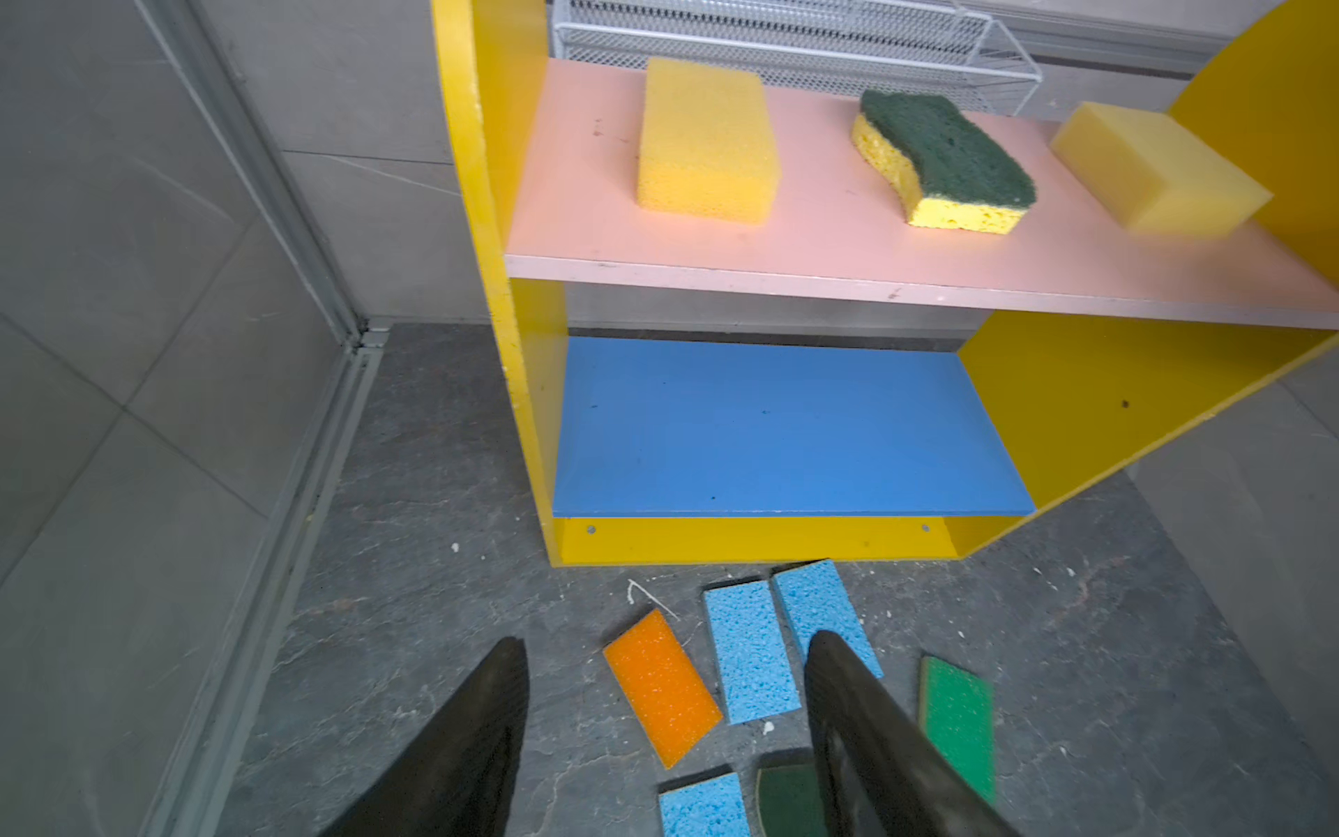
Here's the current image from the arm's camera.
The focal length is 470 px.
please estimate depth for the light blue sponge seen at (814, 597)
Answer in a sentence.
It's about 21.0 inches away.
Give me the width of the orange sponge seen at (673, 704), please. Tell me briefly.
Approximately 2.7 inches.
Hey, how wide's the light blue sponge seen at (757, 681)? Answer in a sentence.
I'd say 2.9 inches.
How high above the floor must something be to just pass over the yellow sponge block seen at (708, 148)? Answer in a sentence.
Its top is 17.1 inches up.
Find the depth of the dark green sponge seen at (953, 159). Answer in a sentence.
It's about 10.5 inches away.
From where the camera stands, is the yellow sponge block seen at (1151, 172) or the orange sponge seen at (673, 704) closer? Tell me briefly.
Should be the yellow sponge block.
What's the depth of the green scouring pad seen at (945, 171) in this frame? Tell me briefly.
10.1 inches.
